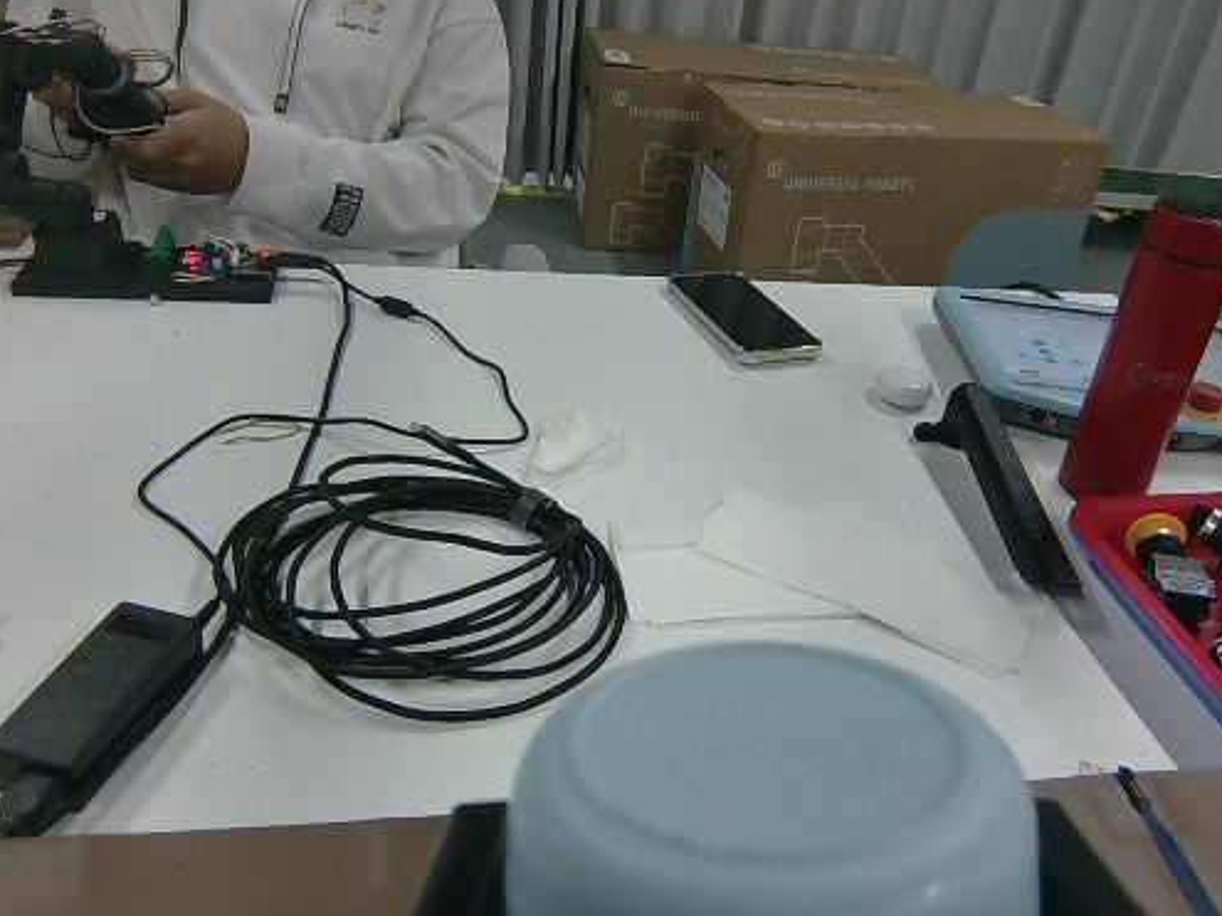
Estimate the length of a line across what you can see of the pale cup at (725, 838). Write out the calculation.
Actual size ≈ 5.6 cm
Edge pixels: (507, 838), (1038, 838)
Size in the image = 1038 - 507 = 531 px
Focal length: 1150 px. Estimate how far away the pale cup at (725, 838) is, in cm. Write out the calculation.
Depth = focal length * actual size / size in the image = 1150 * 5.6 / 531 = 12.1 cm
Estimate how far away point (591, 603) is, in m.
0.672
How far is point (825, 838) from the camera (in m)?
0.111
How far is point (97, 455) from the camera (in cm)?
74.5
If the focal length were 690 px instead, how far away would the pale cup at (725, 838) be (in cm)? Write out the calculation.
Depth = focal length * actual size / size in the image = 690 * 5.6 / 531 = 7.3 cm
